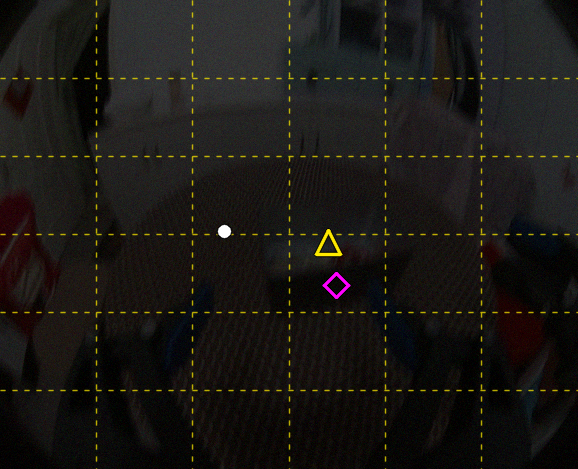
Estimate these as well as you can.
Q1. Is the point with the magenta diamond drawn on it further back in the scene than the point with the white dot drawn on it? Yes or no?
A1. no

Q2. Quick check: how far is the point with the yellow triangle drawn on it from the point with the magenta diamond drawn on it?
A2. 10.2 cm

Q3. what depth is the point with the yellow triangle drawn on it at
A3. 28.5 cm

